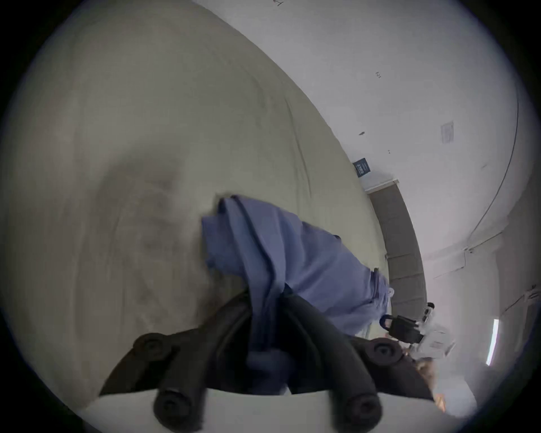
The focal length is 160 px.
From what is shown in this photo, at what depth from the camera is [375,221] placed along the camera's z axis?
93.9 centimetres

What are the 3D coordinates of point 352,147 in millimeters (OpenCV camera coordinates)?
(592, -506, 996)

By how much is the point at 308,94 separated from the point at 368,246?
2.783 ft

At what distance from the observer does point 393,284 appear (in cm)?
80.7

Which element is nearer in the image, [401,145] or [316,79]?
[316,79]

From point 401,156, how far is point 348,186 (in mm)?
954

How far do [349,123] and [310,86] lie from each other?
353 millimetres

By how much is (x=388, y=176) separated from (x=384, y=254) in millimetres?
756

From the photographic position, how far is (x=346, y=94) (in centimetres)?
67.9

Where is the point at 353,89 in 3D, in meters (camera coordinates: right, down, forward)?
(0.476, -0.734, 0.641)

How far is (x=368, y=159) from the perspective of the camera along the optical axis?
105.5cm

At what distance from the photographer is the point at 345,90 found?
66.0cm

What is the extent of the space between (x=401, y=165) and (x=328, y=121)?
2.619ft

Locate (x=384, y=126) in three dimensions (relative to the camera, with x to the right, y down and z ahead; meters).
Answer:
(0.771, -0.620, 0.792)

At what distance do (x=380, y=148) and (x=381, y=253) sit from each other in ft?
2.506

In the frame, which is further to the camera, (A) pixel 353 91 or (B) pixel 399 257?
(B) pixel 399 257

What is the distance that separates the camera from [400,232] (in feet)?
3.039

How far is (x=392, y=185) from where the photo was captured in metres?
1.117

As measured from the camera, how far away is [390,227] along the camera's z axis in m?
0.993

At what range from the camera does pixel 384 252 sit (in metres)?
0.876
